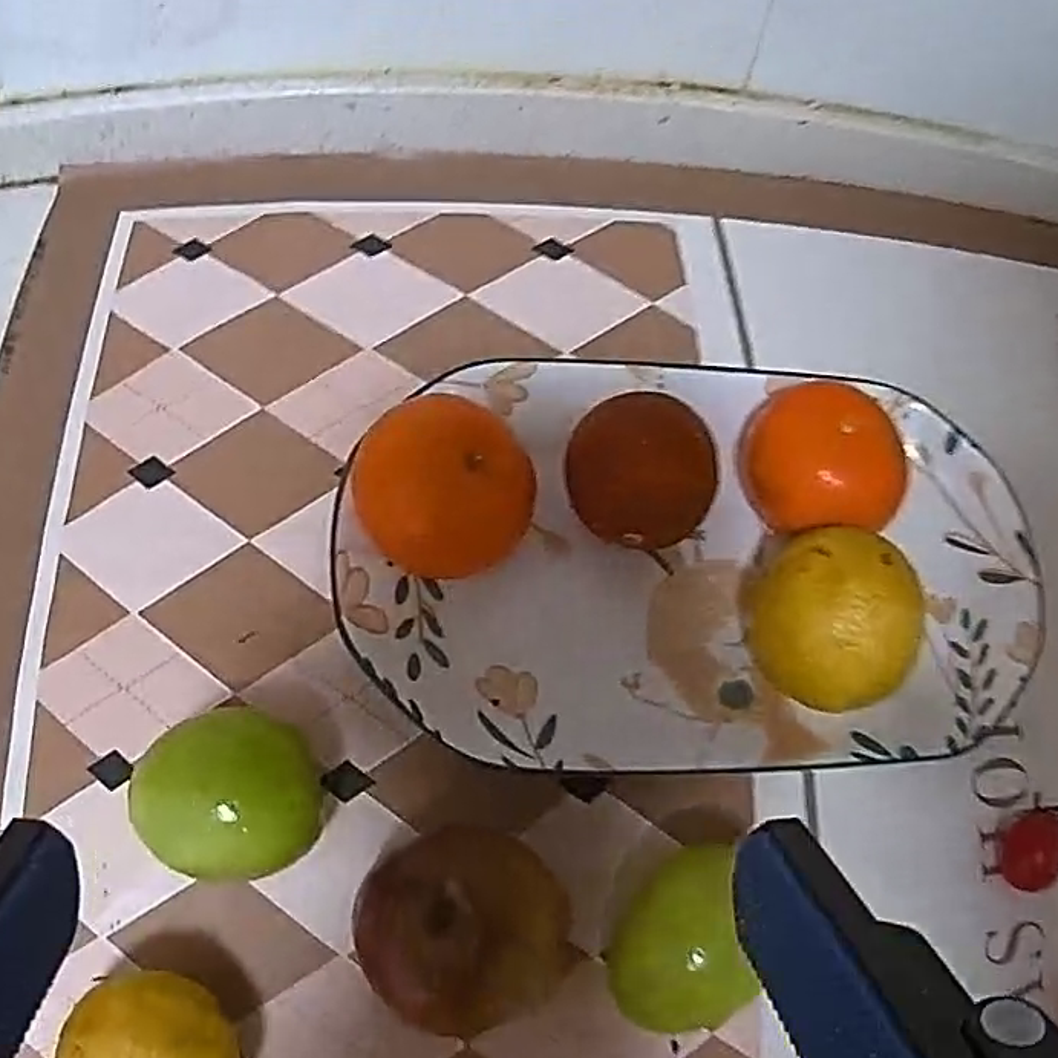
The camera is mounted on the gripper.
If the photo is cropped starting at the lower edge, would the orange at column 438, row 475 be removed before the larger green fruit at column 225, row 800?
no
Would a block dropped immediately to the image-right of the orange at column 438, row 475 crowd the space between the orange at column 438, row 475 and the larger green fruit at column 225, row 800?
no
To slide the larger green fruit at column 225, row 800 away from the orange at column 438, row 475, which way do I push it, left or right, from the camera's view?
left
